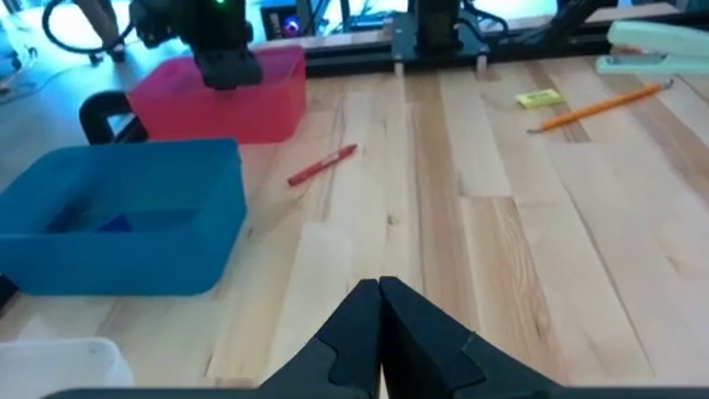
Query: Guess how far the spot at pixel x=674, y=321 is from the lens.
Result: 28 cm.
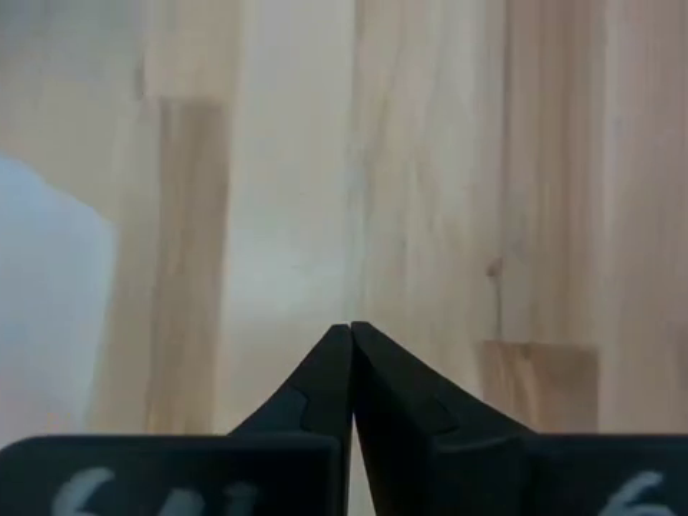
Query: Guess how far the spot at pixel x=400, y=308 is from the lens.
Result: 16 cm.
